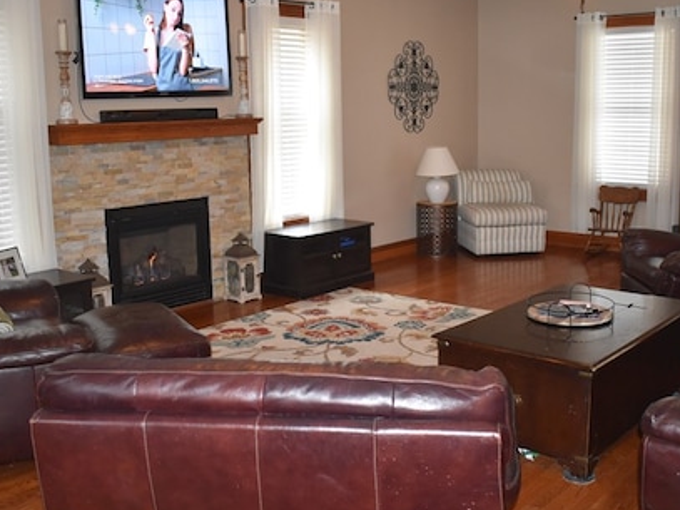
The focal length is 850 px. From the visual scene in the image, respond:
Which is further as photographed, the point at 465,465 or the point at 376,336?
the point at 376,336

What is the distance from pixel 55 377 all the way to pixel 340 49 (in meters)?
5.75

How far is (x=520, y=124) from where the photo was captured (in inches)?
365

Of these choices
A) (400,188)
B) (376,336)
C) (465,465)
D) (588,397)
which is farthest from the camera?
(400,188)

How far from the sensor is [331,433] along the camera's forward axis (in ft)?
6.86

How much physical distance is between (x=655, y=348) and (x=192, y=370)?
259 cm

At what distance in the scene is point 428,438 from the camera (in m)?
2.05

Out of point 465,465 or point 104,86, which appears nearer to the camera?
point 465,465

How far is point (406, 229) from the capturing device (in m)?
8.80

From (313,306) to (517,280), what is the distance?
1.97 m

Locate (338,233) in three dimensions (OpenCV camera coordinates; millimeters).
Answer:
(-12, -181, 7106)

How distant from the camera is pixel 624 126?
27.7 feet

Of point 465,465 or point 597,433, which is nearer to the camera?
point 465,465

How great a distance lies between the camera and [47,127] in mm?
5587

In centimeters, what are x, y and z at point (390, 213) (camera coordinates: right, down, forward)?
(51, -42, 857)

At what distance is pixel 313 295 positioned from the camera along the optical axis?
6929 mm

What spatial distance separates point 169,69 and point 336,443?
4708mm

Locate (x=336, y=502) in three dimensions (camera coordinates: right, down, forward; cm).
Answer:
(-1, 62, 214)

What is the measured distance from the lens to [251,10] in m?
6.75

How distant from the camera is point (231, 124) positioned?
6496 mm

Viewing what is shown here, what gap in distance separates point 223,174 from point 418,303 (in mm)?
1843

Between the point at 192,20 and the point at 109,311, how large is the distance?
279 centimetres

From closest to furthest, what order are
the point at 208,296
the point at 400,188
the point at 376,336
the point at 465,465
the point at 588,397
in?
the point at 465,465
the point at 588,397
the point at 376,336
the point at 208,296
the point at 400,188
